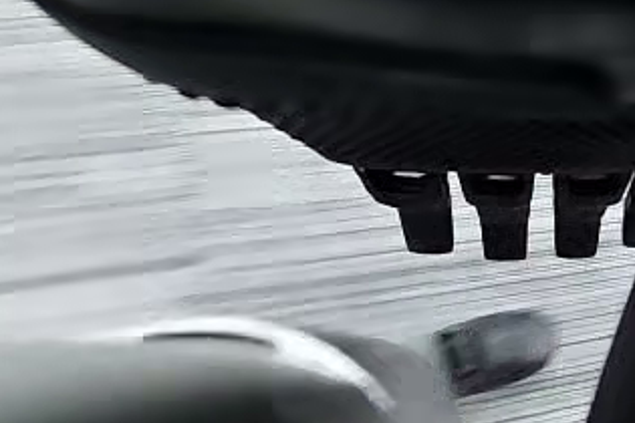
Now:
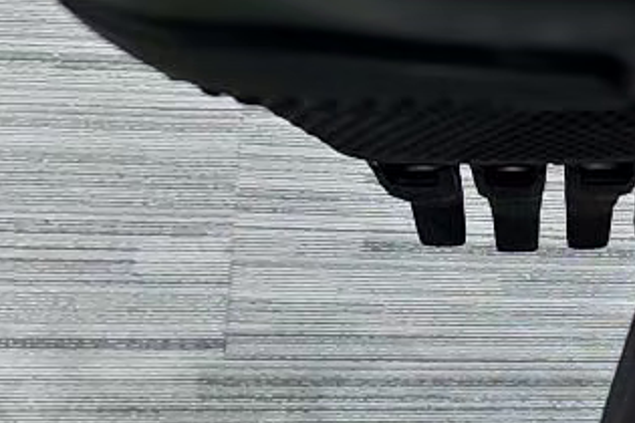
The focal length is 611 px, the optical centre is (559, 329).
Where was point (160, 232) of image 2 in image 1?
[164, 143]
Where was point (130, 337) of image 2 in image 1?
[156, 254]
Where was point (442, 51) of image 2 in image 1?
on the gripper
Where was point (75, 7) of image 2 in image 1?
on the gripper
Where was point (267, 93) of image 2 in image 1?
on the gripper
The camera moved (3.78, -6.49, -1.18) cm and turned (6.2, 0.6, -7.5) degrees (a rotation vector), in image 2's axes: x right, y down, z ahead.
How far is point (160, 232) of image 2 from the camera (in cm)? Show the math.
In image 1: (164, 143)
Lens distortion: small
Corrected for the turn = (164, 143) rotated by (-6.2, -0.6, 7.5) degrees = (190, 164)
Shift in y = 164 − 232 = -68 px
Pixels from centre = 164 − 329 = -165 px
Depth = (focal length × move down − pixels from centre × move ahead) / shift = (611 × (-6.49) − (-165) × (-1.18)) / (-68) = (-3965.39 − 194.7) / (-68) = -4160.09 / (-68) = 61.2 cm
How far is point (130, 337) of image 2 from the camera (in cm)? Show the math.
In image 1: (156, 254)
Lens distortion: small
Corrected for the turn = (156, 254) rotated by (-6.2, -0.6, 7.5) degrees = (161, 268)
Shift in y = 268 − 337 = -69 px
Pixels from centre = 268 − 329 = -61 px
Depth = (focal length × move down − pixels from centre × move ahead) / shift = (611 × (-6.49) − (-61) × (-1.18)) / (-69) = (-3965.39 − 71.98) / (-69) = -4037.37 / (-69) = 58.5 cm
